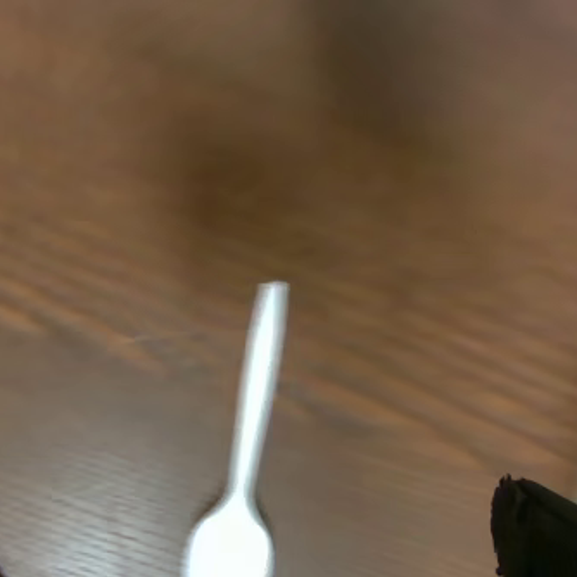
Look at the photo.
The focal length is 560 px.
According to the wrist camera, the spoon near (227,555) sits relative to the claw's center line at 5.5 in down.
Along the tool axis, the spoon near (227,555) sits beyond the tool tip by 4.3 in.
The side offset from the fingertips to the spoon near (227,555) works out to 0.1 in to the right.
